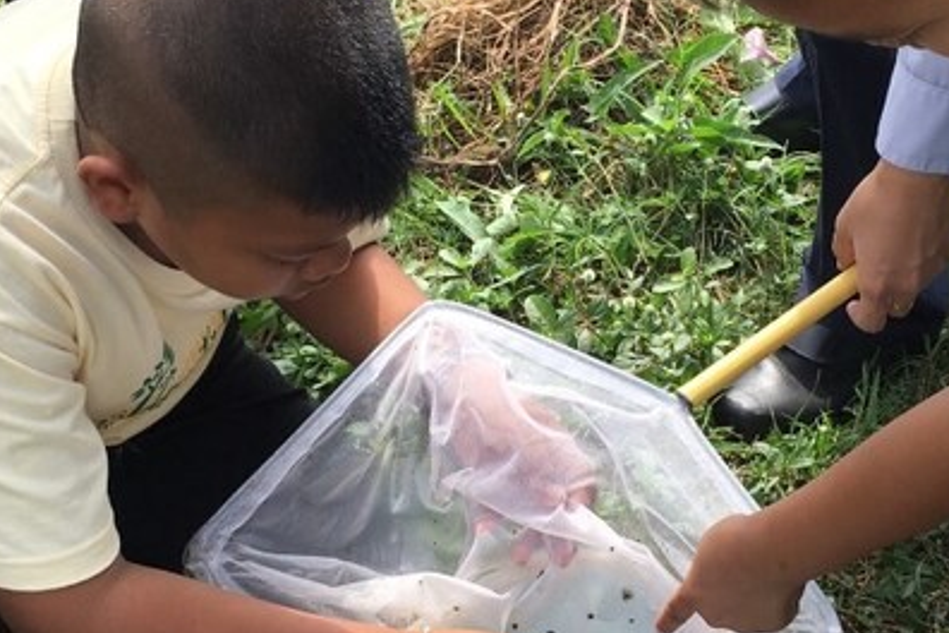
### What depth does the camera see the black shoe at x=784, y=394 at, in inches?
Estimated at 79.9 in.

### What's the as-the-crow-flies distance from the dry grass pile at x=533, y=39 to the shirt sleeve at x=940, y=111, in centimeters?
Roughly 71.1 cm in a straight line.

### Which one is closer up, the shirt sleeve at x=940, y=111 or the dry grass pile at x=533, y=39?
Pretty sure it's the shirt sleeve.

